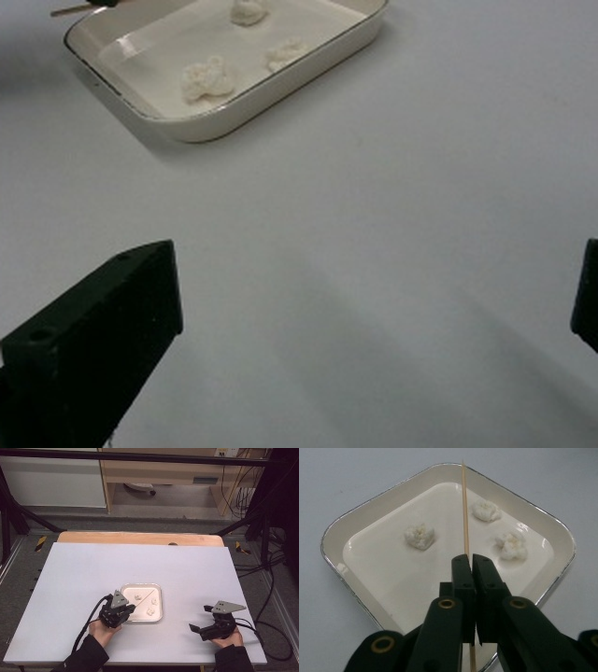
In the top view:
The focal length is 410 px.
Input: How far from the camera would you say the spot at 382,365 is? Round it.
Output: 0.12 m.
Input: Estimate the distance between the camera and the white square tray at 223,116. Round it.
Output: 0.18 m.
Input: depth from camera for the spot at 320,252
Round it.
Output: 0.14 m.
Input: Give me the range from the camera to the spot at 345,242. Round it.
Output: 0.15 m.
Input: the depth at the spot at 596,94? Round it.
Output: 0.17 m.
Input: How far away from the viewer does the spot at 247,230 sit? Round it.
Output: 0.16 m.
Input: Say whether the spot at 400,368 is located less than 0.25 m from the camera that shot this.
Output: Yep.
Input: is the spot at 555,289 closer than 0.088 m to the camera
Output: Nope.
